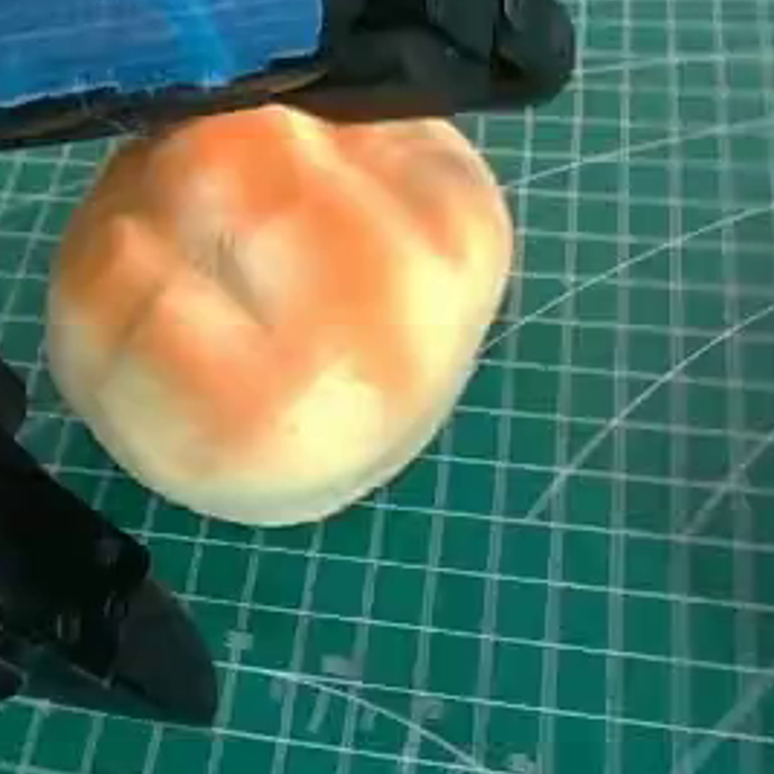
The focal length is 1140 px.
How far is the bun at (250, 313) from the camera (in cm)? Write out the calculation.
Actual span ≈ 6.6 cm
Edges: (51, 296), (484, 334)
Span in the image = sqrt((484 - 51)^2 + (334 - 296)^2) = 435 px
Depth = focal length * actual span / span in the image = 1140 * 6.6 / 435 = 17.3 cm
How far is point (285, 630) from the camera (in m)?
0.18
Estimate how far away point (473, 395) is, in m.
0.20
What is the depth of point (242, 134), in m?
0.17
